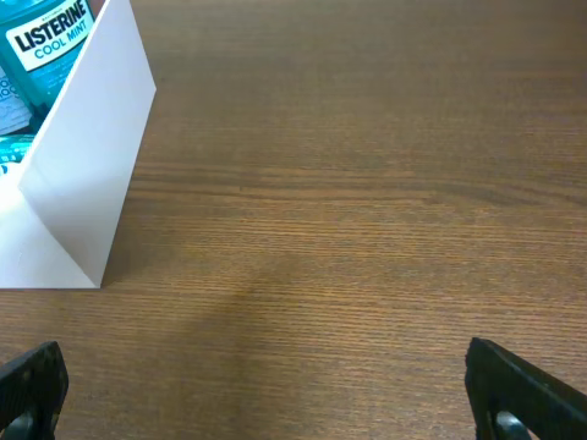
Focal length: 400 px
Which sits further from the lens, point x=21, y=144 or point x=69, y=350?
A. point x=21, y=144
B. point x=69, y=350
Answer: A
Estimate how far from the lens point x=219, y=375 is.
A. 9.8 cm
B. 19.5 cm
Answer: B
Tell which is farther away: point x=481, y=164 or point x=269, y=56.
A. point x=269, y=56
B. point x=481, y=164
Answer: A
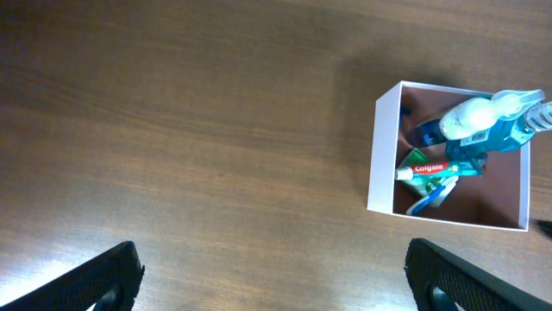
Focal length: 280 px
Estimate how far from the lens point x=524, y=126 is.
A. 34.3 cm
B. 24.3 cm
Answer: A
